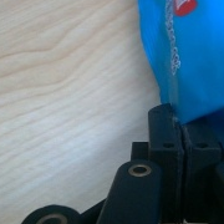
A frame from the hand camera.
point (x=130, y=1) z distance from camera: 17.4 centimeters
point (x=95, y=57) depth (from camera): 16.1 centimeters
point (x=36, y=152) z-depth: 14.3 centimeters
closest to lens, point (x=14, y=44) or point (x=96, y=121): point (x=96, y=121)
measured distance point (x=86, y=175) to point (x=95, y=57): 6.9 centimeters
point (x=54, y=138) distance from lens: 14.5 centimeters
